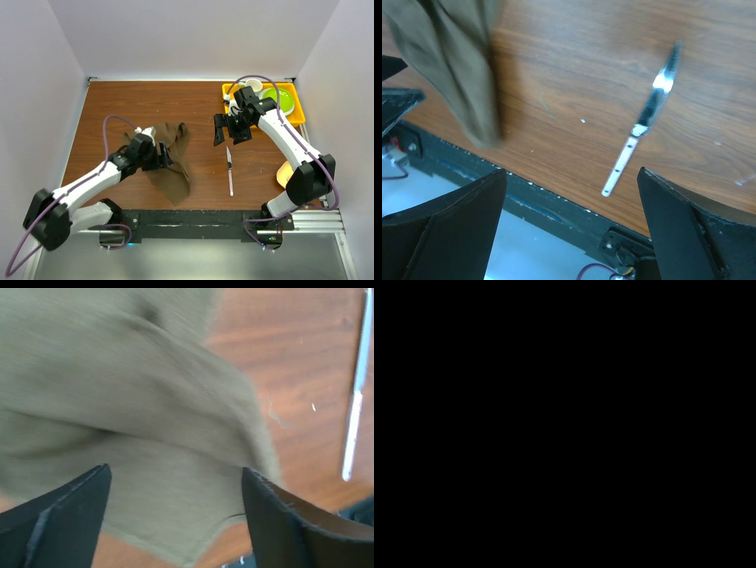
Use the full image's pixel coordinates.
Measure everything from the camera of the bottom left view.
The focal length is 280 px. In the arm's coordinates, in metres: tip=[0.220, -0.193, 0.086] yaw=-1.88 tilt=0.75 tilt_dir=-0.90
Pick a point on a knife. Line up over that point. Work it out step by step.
Knife: at (356, 390)
Spot straight below the gripper: (133, 438)
Error right in the picture ≈ 0.275 m
Error up in the picture ≈ 0.026 m
Picture right, in the arm's axes = (cos(yaw), sin(yaw)) = (cos(-1.88), sin(-1.88)) = (-0.304, -0.953)
Picture up, in the arm's axes = (-sin(yaw), cos(yaw)) = (0.953, -0.304)
Move = error right * picture right + error up * picture up = 0.275 * (-0.304, -0.953) + 0.026 * (0.953, -0.304) = (-0.059, -0.270) m
New position = tip + move = (0.220, -0.193) + (-0.059, -0.270) = (0.161, -0.463) m
Distance to move = sqrt((-0.059)^2 + (-0.270)^2) = 0.276 m
Lined up before the move (within 0.02 m)? 0.276 >= 0.02, so no
